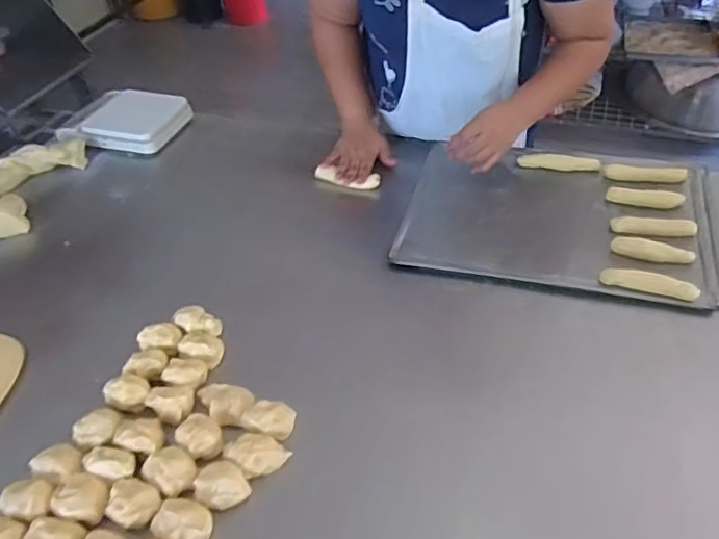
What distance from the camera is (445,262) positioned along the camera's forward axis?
0.890 meters

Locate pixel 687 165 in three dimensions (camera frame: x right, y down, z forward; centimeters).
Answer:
(55.1, -17.4, 95.4)

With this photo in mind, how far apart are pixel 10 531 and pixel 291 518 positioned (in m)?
0.274

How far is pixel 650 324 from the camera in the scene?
29.51 inches

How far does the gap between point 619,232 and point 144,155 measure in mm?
872

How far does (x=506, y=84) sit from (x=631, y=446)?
642 millimetres

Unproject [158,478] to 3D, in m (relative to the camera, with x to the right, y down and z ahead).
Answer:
(-0.208, 0.217, 0.635)

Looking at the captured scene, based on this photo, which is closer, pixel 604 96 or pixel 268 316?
pixel 268 316

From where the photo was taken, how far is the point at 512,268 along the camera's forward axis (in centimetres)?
86.8

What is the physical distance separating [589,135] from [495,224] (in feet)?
6.358

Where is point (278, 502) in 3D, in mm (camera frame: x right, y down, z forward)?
(-83, 242, 624)

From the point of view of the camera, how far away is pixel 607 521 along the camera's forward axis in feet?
1.845

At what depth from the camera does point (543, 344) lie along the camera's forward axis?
0.735 meters

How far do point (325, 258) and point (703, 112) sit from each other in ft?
7.654

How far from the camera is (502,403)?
2.187 ft

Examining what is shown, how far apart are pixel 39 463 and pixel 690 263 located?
855mm

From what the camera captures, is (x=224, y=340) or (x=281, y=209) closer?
(x=224, y=340)

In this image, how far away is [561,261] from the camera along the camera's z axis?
0.876 m

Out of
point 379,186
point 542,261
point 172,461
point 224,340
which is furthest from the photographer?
point 379,186

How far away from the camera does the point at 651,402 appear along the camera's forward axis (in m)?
0.653

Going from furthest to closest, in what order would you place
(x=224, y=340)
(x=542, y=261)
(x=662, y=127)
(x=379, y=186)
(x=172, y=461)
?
1. (x=662, y=127)
2. (x=379, y=186)
3. (x=542, y=261)
4. (x=224, y=340)
5. (x=172, y=461)

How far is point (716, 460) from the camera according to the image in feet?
1.959

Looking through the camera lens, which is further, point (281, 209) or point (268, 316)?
point (281, 209)
